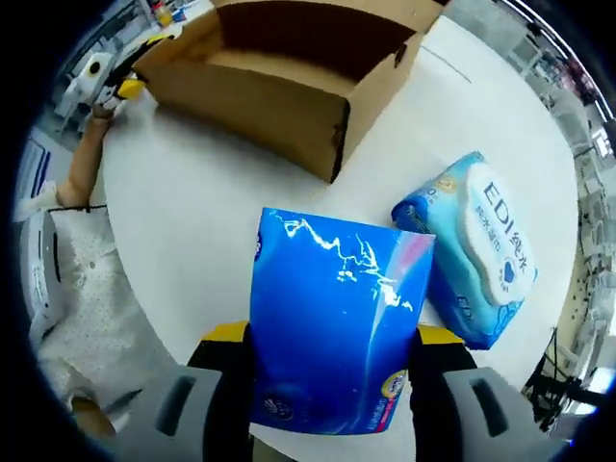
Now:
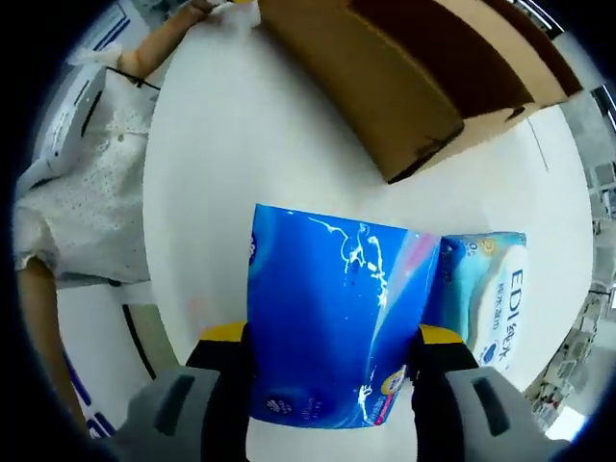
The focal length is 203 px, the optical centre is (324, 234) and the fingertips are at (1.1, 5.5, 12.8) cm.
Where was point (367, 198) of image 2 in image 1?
[317, 204]
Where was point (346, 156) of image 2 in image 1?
[280, 179]
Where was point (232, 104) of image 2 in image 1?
[169, 185]
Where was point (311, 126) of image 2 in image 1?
[239, 170]
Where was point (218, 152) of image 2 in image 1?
[179, 231]
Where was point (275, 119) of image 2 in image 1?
[208, 180]
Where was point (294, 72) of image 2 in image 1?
[205, 132]
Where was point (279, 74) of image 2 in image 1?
[195, 140]
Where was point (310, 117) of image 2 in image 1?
[234, 162]
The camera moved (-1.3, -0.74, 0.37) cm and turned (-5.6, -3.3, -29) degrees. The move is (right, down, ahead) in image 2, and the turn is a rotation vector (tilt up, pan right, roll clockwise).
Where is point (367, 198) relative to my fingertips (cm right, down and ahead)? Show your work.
Match in image 1: (317, 204)
Lens distortion: small
Corrected for the turn = (317, 204) rotated by (5.6, 3.3, 29) degrees = (349, 187)
Parallax in x = 349 - 367 = -18 px
Pixels from centre = 349 - 324 = 25 px
Depth = (focal length · move right - pixels from centre · move ahead) / parallax = (203 · (-1.3) - 25 · 0.37) / (-18) = (-263.9 - 9.25) / (-18) = -273.15 / (-18) = 15.2 cm
Right of the camera = (x - centre x) · depth / focal length = (367 - 324) · 15.2 / 203 = 3.2 cm
Down from the camera = (y - centre y) · depth / focal length = (198 - 234) · 15.2 / 203 = -2.7 cm
Offset = (right, down, depth) - fingertips = (3.2, -2.7, 15.2) - (1.1, 5.5, 12.8) = (2.1, -8.2, 2.4) cm
Between the fingers? no
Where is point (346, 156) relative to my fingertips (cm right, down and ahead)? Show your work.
Match in image 1: (280, 179)
Lens distortion: too large to triangulate
Depth by eye ≈ 14.4 cm
Right of the camera ≈ 1.7 cm
Down from the camera ≈ -5.9 cm
Offset = (right, down, depth) - fingertips = (1.7, -5.9, 14.4) - (1.1, 5.5, 12.8) = (0.6, -11.4, 1.6) cm
Between the fingers? no
